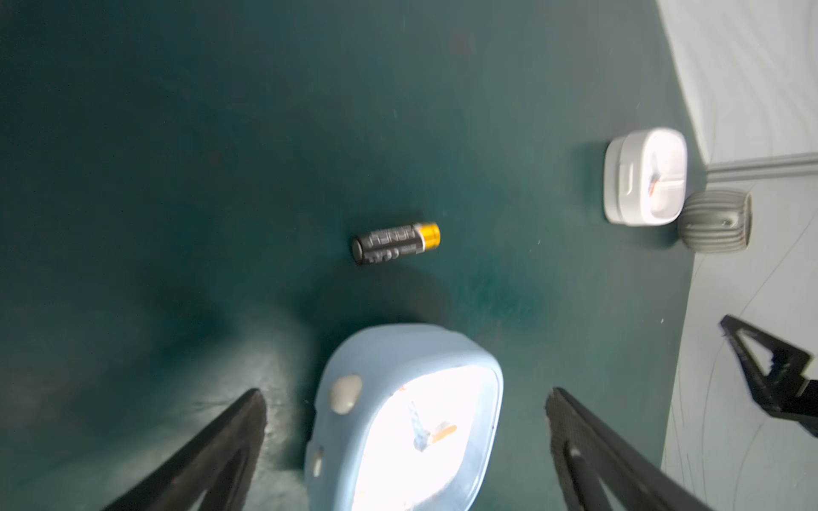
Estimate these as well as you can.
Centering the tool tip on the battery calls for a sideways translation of 1.2 cm to the left.
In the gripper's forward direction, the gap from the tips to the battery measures 6.3 cm.
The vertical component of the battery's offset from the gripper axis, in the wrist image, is 2.6 cm up.
